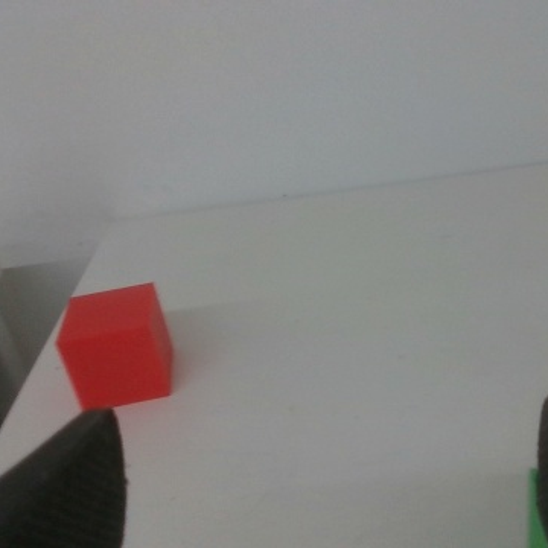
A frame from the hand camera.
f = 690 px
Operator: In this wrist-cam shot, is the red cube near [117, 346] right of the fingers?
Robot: No
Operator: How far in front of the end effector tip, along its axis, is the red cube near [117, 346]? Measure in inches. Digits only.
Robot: 10.2
